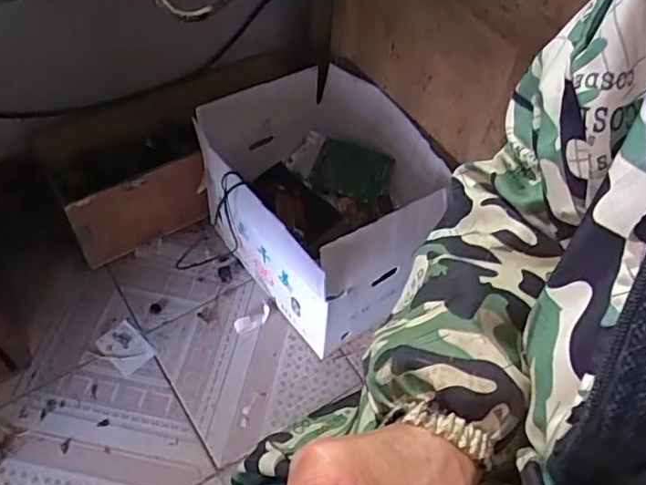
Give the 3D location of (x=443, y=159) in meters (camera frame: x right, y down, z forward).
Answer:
(0.214, -0.148, 1.024)

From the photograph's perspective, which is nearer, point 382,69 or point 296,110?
point 382,69

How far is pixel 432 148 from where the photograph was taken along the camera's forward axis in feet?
3.46

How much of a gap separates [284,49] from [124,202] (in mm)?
586

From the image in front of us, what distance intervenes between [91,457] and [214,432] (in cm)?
21.2

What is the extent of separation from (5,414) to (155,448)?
0.28m

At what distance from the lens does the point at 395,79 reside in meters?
1.10

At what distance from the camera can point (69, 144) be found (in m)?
1.34

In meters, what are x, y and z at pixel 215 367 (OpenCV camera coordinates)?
(-0.209, 0.245, 1.134)

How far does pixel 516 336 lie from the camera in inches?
13.40

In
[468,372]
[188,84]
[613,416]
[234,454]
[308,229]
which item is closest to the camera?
[613,416]

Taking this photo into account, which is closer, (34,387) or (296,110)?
(34,387)

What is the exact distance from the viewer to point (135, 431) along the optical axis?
41.01 inches

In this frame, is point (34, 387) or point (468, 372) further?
point (34, 387)

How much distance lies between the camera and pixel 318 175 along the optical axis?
1.27m

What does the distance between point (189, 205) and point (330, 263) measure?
21.64 inches

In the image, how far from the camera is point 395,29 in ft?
3.29

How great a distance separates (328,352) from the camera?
3.734 feet

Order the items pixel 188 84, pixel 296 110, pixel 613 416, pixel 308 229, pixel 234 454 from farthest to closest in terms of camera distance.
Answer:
pixel 188 84, pixel 296 110, pixel 308 229, pixel 234 454, pixel 613 416

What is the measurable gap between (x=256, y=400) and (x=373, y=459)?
859mm

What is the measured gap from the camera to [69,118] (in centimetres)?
128.7

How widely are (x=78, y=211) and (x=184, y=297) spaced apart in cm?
27.6

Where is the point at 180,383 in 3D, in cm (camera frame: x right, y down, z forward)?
(-27.3, 26.9, 111.0)
